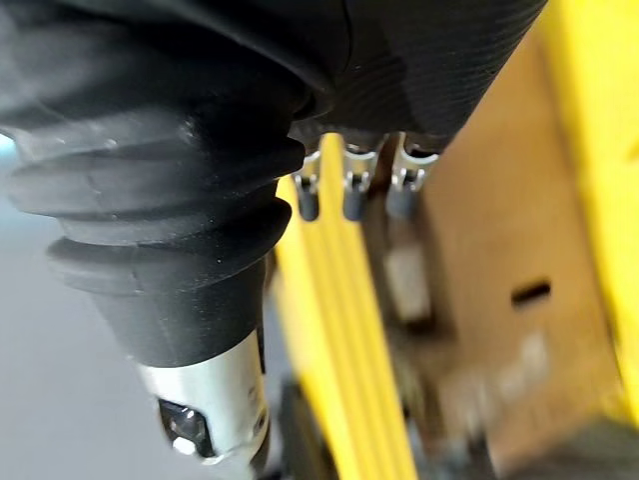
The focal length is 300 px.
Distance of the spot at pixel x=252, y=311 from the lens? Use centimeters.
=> About 8.0 cm.
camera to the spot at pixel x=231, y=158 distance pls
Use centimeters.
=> About 5.2 cm.
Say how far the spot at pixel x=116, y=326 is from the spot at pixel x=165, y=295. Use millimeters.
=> About 18 mm.
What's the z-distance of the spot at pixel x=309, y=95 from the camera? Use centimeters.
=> About 6.4 cm.
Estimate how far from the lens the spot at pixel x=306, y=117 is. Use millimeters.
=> About 71 mm.
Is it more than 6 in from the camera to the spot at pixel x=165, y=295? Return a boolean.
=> False
